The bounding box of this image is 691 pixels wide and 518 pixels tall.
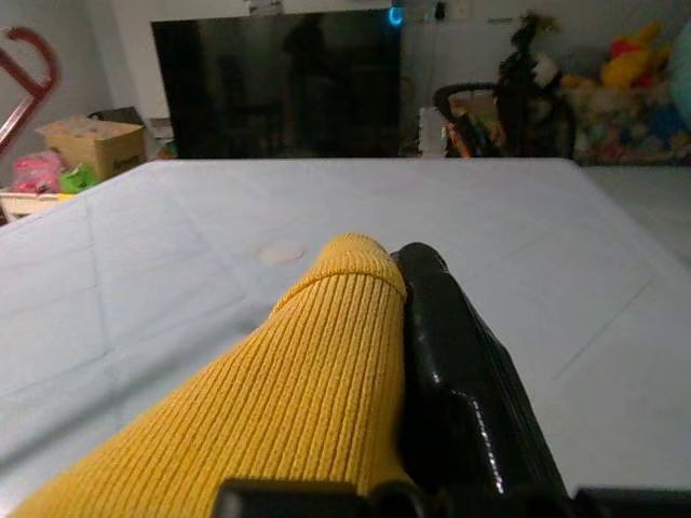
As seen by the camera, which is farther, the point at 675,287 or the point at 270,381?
the point at 675,287

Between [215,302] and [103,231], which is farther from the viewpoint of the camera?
[103,231]

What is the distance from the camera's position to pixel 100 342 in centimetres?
29.9

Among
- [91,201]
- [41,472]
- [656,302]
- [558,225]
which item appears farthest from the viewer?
[91,201]

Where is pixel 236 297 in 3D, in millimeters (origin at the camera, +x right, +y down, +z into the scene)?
(-85, 34, 345)

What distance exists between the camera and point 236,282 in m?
0.369

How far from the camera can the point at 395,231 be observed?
0.457 metres

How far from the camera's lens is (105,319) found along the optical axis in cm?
32.3

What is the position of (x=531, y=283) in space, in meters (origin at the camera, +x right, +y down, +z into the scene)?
(0.152, 0.024, 0.358)

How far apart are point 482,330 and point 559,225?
44.9cm

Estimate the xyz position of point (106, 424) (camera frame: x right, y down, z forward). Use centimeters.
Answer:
(-12.8, 9.1, 23.5)

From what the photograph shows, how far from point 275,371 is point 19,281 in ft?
1.393

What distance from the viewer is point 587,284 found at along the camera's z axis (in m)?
0.355

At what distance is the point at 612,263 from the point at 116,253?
0.463 metres

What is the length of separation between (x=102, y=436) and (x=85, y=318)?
0.420 feet

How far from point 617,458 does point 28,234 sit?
0.564 metres

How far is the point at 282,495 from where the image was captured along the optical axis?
2.08 inches

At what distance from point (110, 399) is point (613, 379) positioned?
0.953 feet

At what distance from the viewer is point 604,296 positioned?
33.7cm

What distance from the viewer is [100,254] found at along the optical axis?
0.431 metres

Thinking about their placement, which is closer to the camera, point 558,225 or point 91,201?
point 558,225

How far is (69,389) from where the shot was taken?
0.848ft

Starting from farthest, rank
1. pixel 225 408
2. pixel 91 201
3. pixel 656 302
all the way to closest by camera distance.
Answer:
pixel 91 201
pixel 656 302
pixel 225 408
